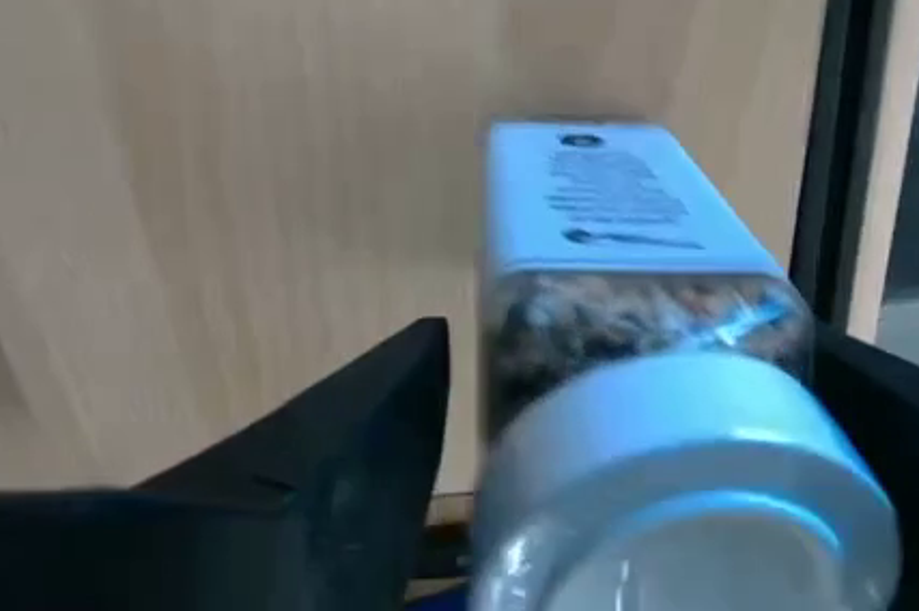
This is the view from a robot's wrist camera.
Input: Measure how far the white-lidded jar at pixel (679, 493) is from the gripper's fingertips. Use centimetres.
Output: 4.7
